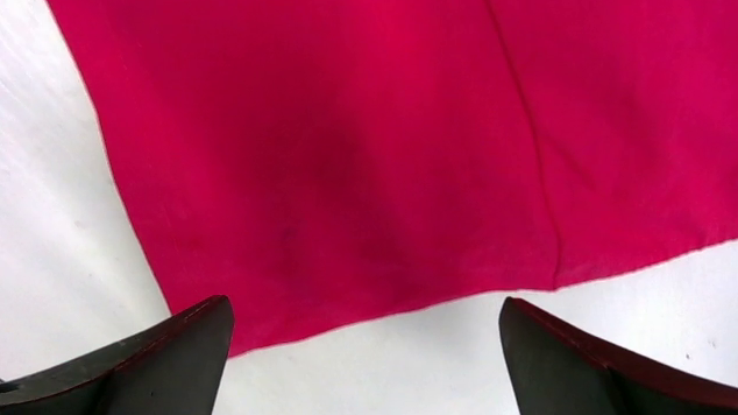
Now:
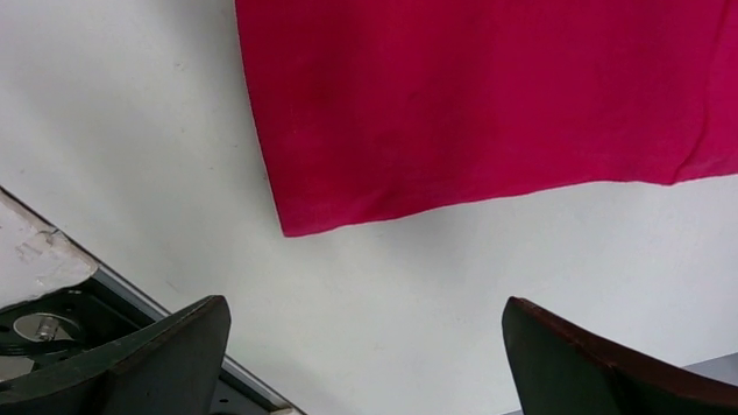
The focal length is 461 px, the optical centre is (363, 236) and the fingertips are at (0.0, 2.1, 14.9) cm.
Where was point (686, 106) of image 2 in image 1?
[536, 222]
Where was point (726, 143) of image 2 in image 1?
[587, 251]
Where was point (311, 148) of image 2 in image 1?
[204, 283]
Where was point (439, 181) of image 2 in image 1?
[333, 303]
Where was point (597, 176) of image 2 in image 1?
[486, 287]
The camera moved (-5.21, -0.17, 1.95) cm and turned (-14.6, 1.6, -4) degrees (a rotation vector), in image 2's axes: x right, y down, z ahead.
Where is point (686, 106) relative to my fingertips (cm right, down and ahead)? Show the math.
Match in image 1: (536, 222)
Lens distortion: small
With the camera's turn undone = (536, 222) rotated by (14.6, -1.6, 4) degrees = (532, 114)
Disparity in x = 532 − 686 = -154 px
Pixels from centre = 532 − 363 = 169 px
Depth = (focal length × move right − pixels from centre × move ahead) ÷ disparity = (461 × (-5.21) − 169 × 1.95) ÷ (-154) = (-2401.81 − 329.55) ÷ (-154) = -2731.36 ÷ (-154) = 17.7 cm
Right of the camera ≈ 12.6 cm
Down from the camera ≈ -5.1 cm
Offset = (right, down, depth) − fingertips = (12.6, -5.1, 17.7) − (0.0, 2.1, 14.9) = (12.6, -7.2, 2.8) cm
Would the fingertips close on that exact spot? no
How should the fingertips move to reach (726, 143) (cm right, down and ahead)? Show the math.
Match in image 1: (587, 251)
Lens distortion: small
With the camera's turn undone = (587, 251) rotated by (14.6, -1.6, 4) degrees = (578, 148)
Disparity in x = 578 − 726 = -148 px
Pixels from centre = 578 − 363 = 215 px
Depth = (focal length × move right − pixels from centre × move ahead) ÷ disparity = (461 × (-5.21) − 215 × 1.95) ÷ (-148) = (-2401.81 − 419.25) ÷ (-148) = -2821.06 ÷ (-148) = 19.1 cm
Right of the camera ≈ 15.3 cm
Down from the camera ≈ -3.9 cm
Offset = (right, down, depth) − fingertips = (15.3, -3.9, 19.1) − (0.0, 2.1, 14.9) = (15.3, -6.0, 4.2) cm
Would the fingertips close on that exact spot? no
